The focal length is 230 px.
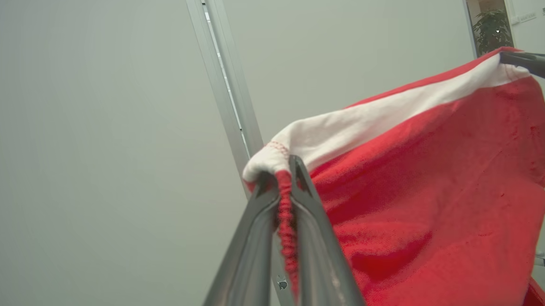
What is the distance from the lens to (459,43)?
66.6 centimetres

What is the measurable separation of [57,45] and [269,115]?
42.8cm

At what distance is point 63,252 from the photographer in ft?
1.407

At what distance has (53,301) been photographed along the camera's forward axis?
428 mm

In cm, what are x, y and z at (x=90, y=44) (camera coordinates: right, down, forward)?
(-34.6, -20.8, 42.8)

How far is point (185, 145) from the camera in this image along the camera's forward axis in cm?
48.3

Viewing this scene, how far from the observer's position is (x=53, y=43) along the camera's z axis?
1.348ft

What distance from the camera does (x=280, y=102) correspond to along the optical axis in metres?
0.543

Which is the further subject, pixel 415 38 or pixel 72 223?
pixel 415 38

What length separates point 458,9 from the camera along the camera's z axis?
2.148 feet

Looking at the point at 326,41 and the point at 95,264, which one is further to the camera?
the point at 326,41

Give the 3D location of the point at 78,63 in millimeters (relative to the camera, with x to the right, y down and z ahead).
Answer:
(-367, -170, 425)

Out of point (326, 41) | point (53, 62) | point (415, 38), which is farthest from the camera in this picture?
point (415, 38)

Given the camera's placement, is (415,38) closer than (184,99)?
No

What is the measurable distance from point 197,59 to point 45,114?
0.300m

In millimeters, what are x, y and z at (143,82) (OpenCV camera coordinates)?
(-256, -141, 456)

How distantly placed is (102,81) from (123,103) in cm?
5.7

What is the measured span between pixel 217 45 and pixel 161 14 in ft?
0.399

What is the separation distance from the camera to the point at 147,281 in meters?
0.472

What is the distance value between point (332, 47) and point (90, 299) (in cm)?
76.6

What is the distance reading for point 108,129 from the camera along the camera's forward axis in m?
0.445

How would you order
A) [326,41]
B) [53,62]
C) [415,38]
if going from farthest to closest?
1. [415,38]
2. [326,41]
3. [53,62]

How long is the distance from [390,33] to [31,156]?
856 millimetres
